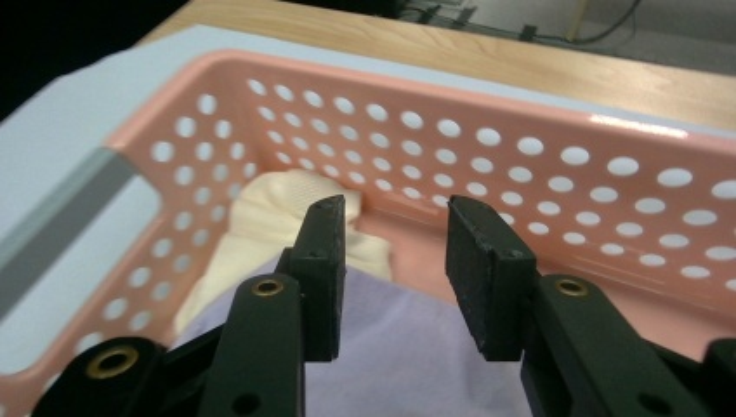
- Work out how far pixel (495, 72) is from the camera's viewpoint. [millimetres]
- 289 mm.
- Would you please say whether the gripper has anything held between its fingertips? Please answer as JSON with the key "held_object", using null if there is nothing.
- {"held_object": null}
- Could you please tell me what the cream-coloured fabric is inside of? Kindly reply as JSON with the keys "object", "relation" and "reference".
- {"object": "cream-coloured fabric", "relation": "in", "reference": "pink plastic basket with round holes"}
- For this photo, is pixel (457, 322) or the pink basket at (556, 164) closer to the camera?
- The pink basket at (556, 164).
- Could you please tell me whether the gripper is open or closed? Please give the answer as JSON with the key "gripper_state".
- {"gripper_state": "open"}
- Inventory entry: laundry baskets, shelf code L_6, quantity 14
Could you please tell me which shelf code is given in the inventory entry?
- The shelf code given is L_6.
